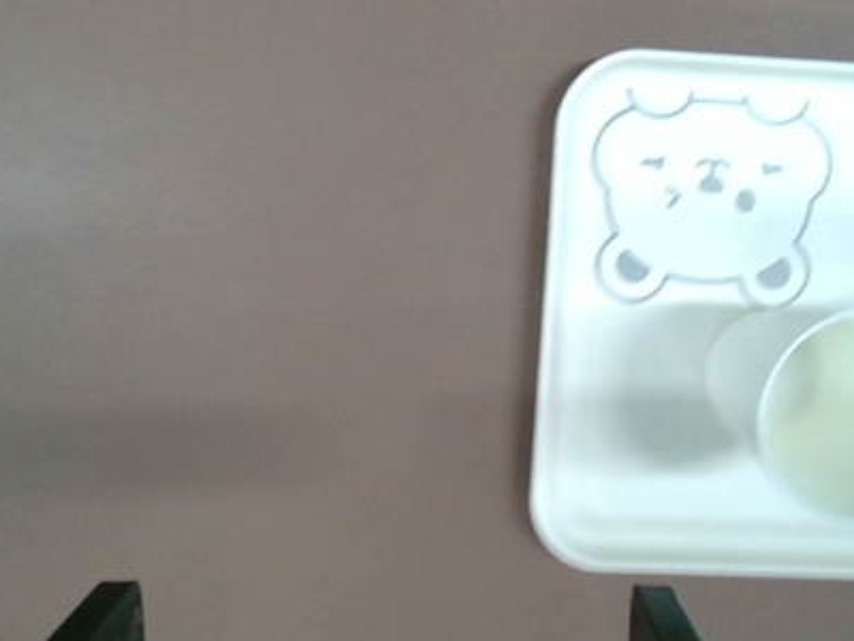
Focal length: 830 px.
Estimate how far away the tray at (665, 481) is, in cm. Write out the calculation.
Actual size ~ 22.2 cm
Opposite edges: (820, 578), (836, 65)
Size in pixels = sqrt((836 - 820)**2 + (578 - 65)**2) = 513 px
Depth = focal length * actual size / size in pixels = 830 * 22.2 / 513 = 35.9 cm
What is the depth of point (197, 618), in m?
0.37
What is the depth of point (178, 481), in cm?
36.5
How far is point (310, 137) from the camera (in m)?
0.35
